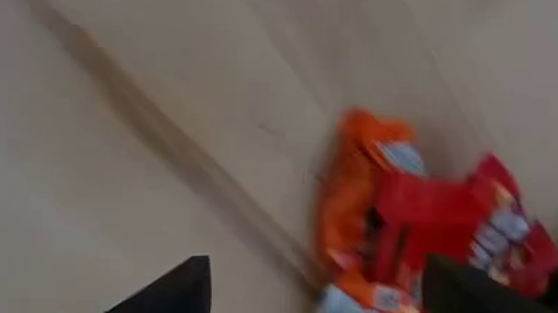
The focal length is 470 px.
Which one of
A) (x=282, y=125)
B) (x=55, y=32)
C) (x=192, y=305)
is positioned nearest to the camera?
(x=192, y=305)

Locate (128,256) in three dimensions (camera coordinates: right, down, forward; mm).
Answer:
(-55, 36, 164)

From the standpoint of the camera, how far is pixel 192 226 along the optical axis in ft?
0.545

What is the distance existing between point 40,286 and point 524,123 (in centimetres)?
18.9

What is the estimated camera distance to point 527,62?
174 mm

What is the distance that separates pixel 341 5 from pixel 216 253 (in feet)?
0.317

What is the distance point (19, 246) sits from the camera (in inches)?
6.16

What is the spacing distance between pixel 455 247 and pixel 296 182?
0.058 metres

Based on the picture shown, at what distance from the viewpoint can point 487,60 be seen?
0.171 m

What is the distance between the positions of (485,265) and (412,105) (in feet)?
0.198

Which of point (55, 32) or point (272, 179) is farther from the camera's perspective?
point (272, 179)

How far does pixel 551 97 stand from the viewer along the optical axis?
0.589ft

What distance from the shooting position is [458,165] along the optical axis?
0.589 feet

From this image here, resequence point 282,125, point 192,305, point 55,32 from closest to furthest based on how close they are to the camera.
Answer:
point 192,305 → point 55,32 → point 282,125

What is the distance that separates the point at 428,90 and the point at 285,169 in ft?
0.190

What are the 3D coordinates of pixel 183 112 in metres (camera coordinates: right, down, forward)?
(-0.032, -0.014, 0.156)

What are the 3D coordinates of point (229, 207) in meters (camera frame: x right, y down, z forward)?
(-0.018, 0.019, 0.167)

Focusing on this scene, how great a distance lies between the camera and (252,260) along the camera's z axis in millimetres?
174

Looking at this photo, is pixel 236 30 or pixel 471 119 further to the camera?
pixel 471 119

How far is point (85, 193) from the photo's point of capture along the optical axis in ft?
0.512

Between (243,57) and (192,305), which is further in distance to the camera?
(243,57)

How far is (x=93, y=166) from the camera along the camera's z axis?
15.4cm

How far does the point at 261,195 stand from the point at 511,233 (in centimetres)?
8.4
